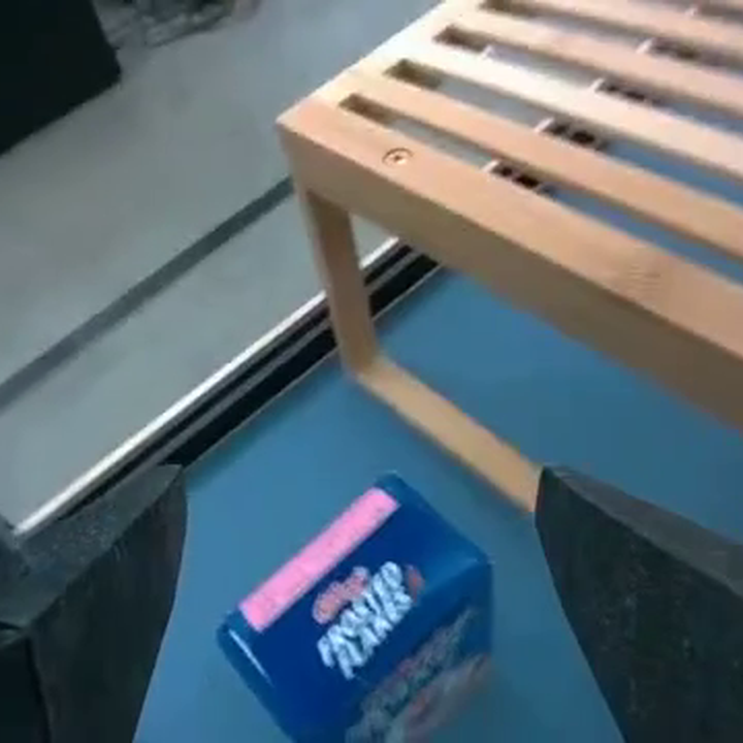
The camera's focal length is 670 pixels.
* **EE vertical move in image to aim at the small blue cardboard cereal box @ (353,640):** Down
* **TCP approach distance the small blue cardboard cereal box:** 5 cm
